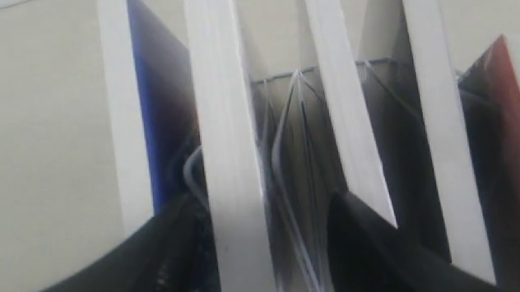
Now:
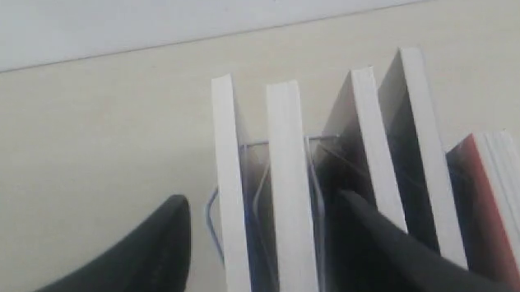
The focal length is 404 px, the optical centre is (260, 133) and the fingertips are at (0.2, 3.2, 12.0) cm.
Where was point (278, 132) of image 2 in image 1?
[203, 61]
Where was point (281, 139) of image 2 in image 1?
[210, 73]
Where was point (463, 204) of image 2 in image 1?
[485, 144]
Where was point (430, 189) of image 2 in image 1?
[430, 132]
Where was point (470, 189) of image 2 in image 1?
[497, 121]
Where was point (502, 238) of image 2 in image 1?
out of view
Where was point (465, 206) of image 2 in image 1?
[489, 148]
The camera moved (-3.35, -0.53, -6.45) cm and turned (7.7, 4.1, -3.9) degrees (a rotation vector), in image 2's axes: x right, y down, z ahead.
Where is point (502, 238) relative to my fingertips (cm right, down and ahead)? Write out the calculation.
Same point in image 1: out of view, so can't triangulate
Depth ≈ 17.7 cm
Right of the camera ≈ 10.4 cm
Down from the camera ≈ 4.5 cm
From the fingertips = (right, down, depth) − fingertips = (10.4, 4.5, 17.7) − (0.2, 3.2, 12.0) = (10.2, 1.3, 5.7) cm
Between the fingers? no
